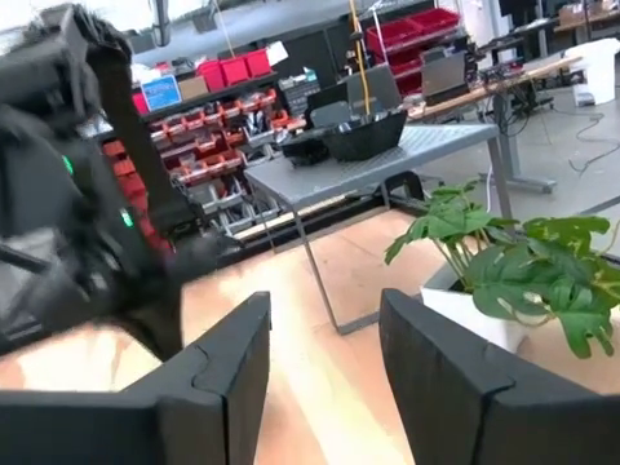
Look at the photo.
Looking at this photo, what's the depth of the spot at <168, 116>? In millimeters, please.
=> About 2071 millimeters
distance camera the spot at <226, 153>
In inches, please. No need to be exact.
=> About 87 inches
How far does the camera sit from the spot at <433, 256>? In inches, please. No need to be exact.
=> About 22 inches
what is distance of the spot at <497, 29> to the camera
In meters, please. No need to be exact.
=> About 4.57 meters
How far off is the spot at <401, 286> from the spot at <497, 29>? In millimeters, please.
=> About 5016 millimeters
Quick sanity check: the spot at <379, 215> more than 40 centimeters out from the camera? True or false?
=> True
